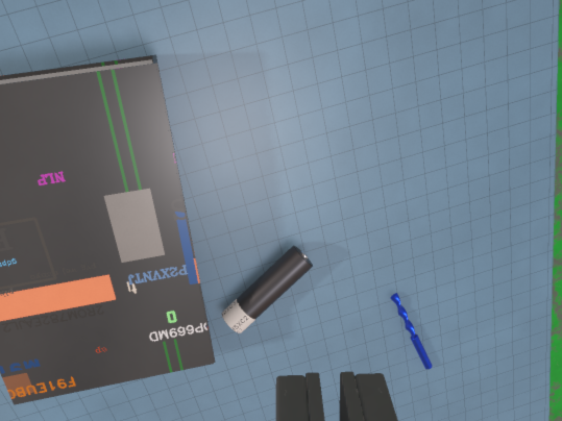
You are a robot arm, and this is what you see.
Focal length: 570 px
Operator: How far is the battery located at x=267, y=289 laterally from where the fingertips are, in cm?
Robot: left by 1.4 cm
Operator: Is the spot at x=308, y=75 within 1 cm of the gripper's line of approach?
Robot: no
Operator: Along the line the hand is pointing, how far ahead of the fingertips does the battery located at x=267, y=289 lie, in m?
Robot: 0.251 m
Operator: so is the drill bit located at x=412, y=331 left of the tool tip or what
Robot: no
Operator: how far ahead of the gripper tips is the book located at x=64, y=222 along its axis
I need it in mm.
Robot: 208 mm
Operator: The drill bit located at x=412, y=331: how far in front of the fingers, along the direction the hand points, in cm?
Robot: 28.9 cm
